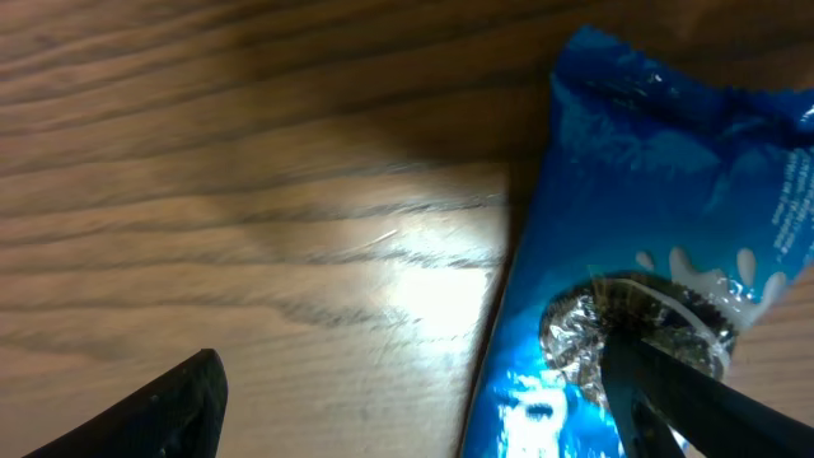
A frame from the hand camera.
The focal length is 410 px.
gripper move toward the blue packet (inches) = right by 2.1 / up by 1.4 / forward by 0.1
